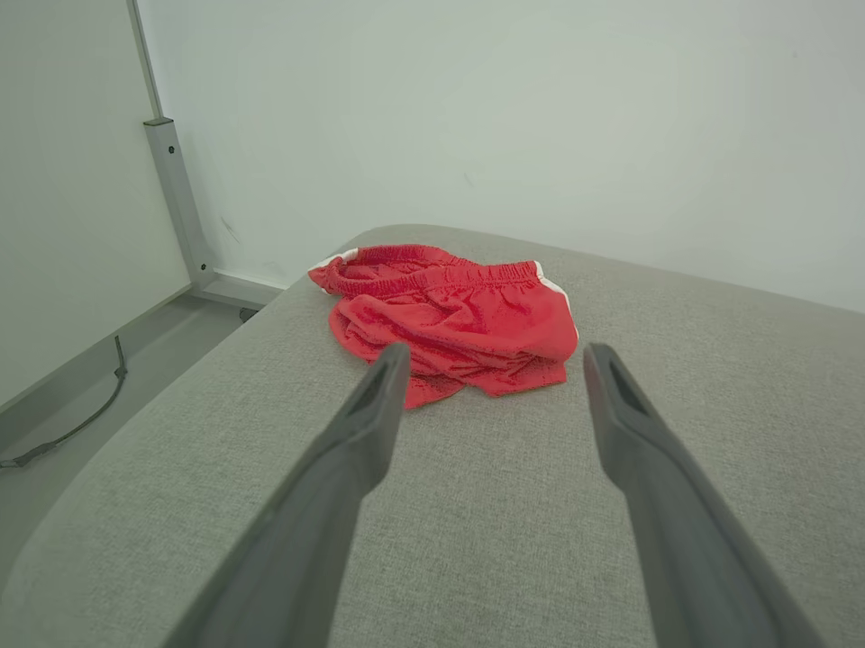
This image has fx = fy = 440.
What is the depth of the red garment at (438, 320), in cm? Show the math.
Actual size ≈ 16.6 cm
Edges: (334, 335), (567, 302)
Size in pixels = sqrt((567 - 334)^2 + (335 - 302)^2) = 235 px
Depth = focal length * actual size / size in pixels = 440 * 16.6 / 235 = 31.1 cm
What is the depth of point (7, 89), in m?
0.485
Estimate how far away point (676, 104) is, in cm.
54.9
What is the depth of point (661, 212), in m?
0.623
